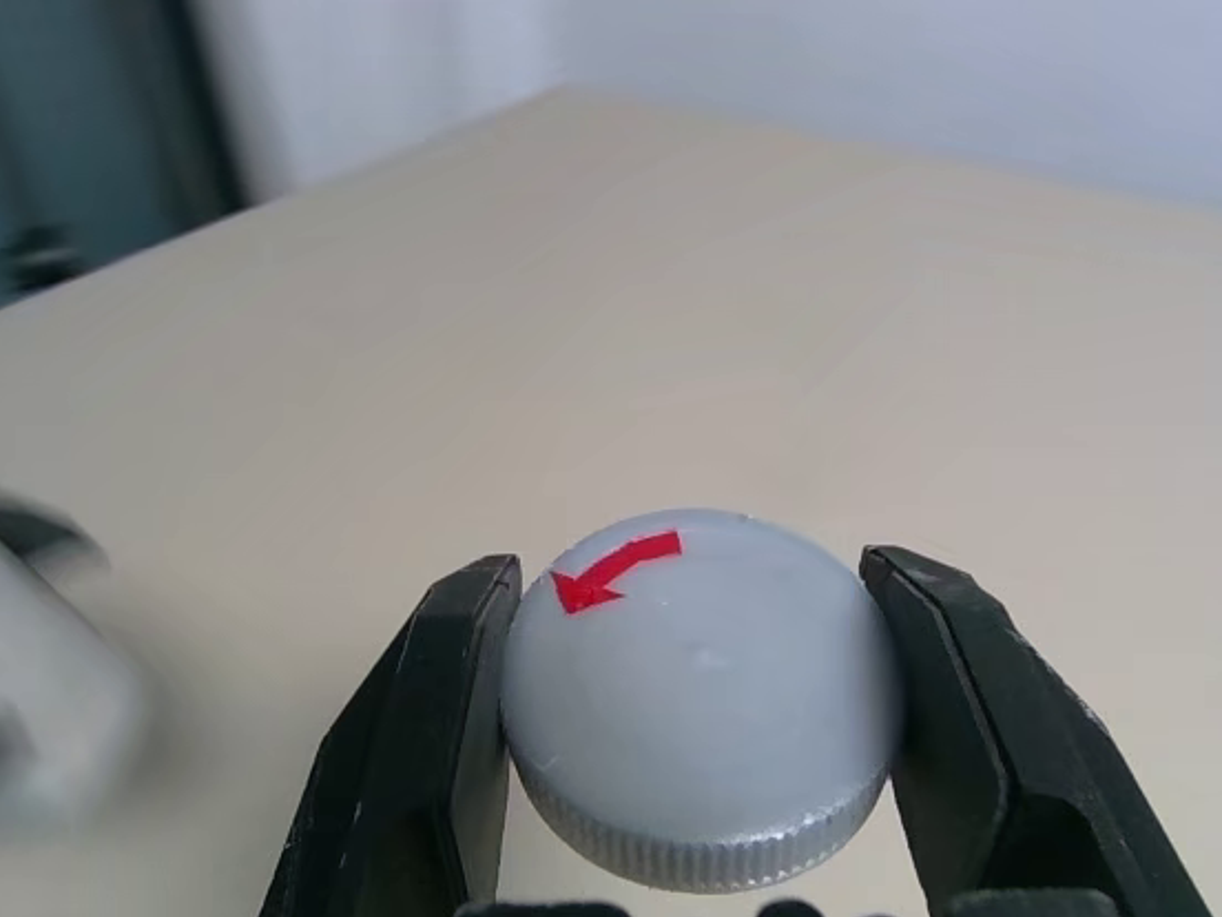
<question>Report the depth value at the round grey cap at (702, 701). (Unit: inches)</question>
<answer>4.0in</answer>
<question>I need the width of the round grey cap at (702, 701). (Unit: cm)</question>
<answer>4.8cm</answer>
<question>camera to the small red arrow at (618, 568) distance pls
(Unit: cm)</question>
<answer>11.6cm</answer>
